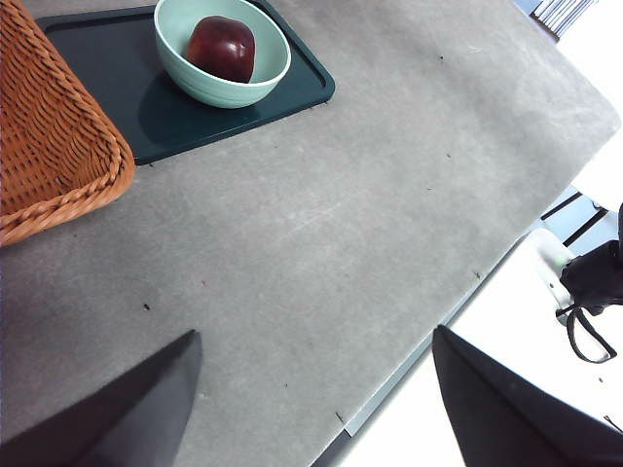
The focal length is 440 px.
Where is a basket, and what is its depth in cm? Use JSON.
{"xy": [54, 146], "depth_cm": 31.2}
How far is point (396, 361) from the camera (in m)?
0.369
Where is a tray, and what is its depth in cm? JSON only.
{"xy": [147, 108], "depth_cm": 38.7}
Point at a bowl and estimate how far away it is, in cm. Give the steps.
Location: (176, 29)
Edge pixels: (160, 54), (291, 54)
Size in the image = 291 − 160 = 131 px
True size ≈ 11.7 cm
Distance = focal length × true size ÷ size in the image = 440 × 11.7 ÷ 131 = 39.3 cm
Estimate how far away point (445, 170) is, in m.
0.526
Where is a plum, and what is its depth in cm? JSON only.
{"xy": [222, 47], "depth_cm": 38.4}
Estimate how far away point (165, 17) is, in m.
0.389
